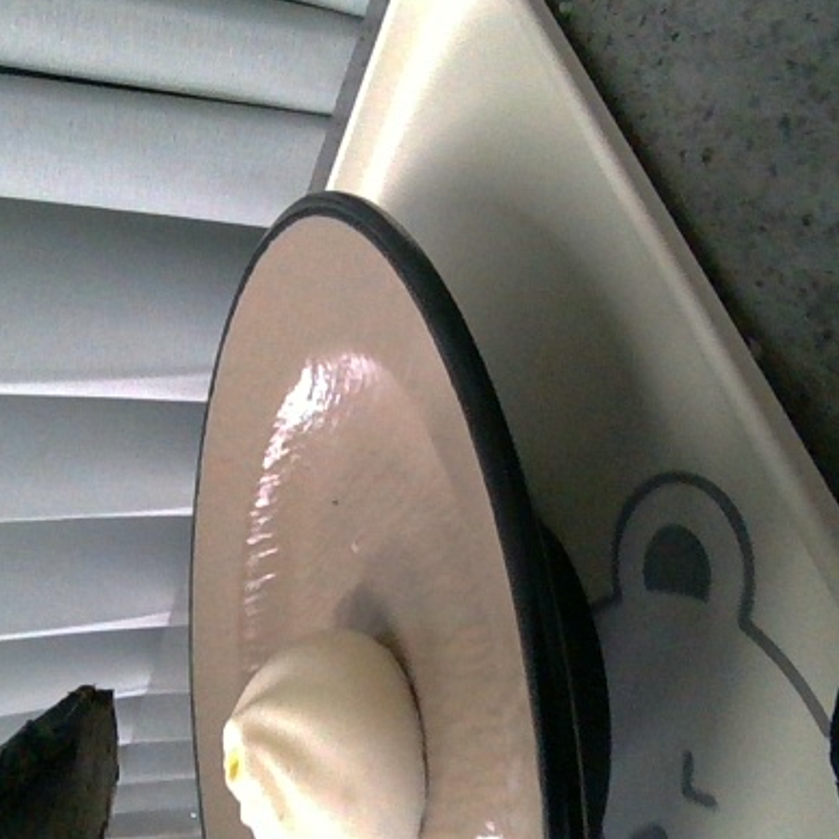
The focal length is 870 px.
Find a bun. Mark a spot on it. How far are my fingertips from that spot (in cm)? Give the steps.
Where the fingertips would meet: at (450, 713), depth ≈ 10.0 cm
Bun: at (330, 759), depth ≈ 18.0 cm
Forward = object depth - fingertip depth = 18.0 - 10.0 = 8.0 cm
Right of the fingertips ≈ -1.9 cm
Down from the fingertips ≈ 2.8 cm
Straight-line distance = sqrt(forward^2 + right^2 + down^2) = sqrt(8.0^2 + (-1.9)^2 + 2.8^2) = 8.7 cm
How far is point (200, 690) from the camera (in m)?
0.292
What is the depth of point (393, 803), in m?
0.182
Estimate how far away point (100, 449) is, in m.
0.482
